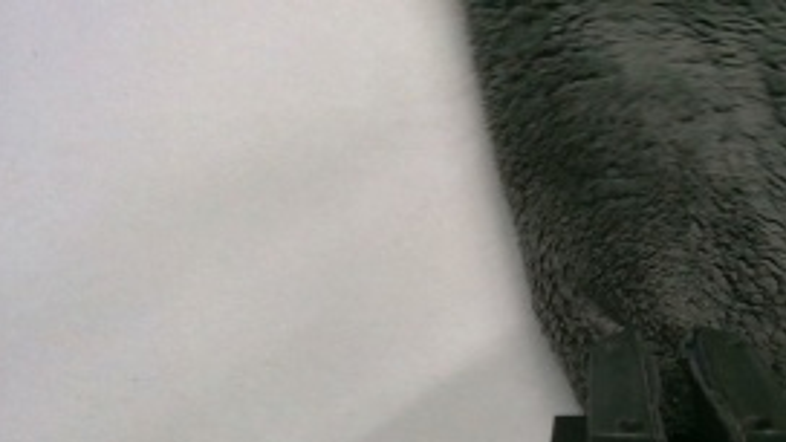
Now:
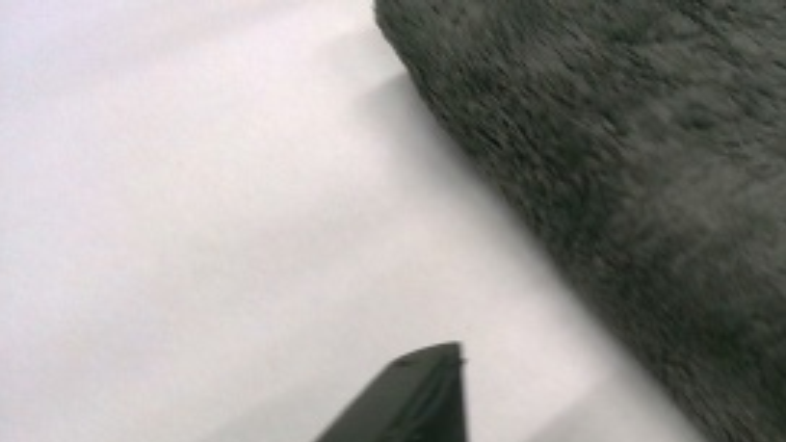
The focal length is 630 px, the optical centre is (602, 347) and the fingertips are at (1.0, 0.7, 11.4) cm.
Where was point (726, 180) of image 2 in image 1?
[677, 49]
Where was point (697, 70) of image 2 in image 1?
out of view
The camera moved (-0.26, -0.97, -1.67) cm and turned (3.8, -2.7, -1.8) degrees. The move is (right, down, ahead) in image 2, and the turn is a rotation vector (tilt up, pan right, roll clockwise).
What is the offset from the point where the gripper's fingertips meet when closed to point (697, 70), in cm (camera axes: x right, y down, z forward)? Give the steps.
Match in image 1: out of view, so can't triangulate
Depth by eye ~ 17.2 cm
Right of the camera = (x - centre x) * depth / focal length = (697 - 602) * 17.2 / 630 = 2.6 cm
Down from the camera = (y - centre y) * depth / focal length = (70 - 347) * 17.2 / 630 = -7.6 cm
From the fingertips = (right, down, depth) - fingertips = (2.6, -7.6, 17.2) - (1.0, 0.7, 11.4) = (1.6, -8.3, 5.8) cm
Would the fingertips close on that exact spot? no
